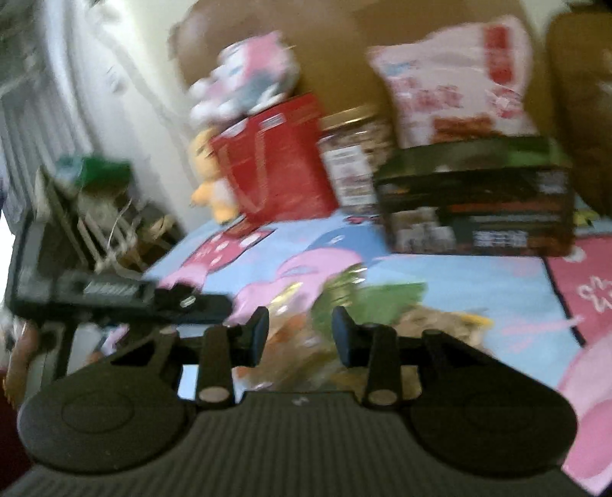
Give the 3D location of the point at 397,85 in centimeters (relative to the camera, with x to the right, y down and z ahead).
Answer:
(13.4, -21.7, 32.6)

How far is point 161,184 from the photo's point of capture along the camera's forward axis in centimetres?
73.8

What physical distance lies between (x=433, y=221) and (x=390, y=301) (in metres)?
0.095

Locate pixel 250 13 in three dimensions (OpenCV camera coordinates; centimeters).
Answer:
(-9.5, -45.1, 41.0)

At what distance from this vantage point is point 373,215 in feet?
1.299

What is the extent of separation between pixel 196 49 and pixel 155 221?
19.01 inches

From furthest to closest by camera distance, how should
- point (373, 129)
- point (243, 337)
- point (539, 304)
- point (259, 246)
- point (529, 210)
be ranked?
point (259, 246) > point (373, 129) > point (529, 210) > point (539, 304) > point (243, 337)

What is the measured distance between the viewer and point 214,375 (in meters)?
0.064

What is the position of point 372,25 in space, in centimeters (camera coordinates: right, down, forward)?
(11.1, -33.3, 32.5)

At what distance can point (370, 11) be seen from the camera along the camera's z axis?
30.9 centimetres

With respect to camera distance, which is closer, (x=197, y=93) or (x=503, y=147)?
(x=503, y=147)

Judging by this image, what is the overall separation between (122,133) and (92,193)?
204 mm

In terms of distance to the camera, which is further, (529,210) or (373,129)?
(373,129)

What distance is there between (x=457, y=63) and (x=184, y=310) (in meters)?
0.399

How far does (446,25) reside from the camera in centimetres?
26.3

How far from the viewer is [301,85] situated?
0.463 m

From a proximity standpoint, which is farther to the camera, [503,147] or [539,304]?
[503,147]

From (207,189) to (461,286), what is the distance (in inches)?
21.57

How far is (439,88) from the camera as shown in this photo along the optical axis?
285 millimetres

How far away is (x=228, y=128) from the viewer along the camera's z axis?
1.484ft

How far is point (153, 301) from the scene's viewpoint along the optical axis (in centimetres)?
16.2

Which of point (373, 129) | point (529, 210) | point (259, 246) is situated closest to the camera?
point (529, 210)

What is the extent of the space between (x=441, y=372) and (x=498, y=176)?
18.8 cm
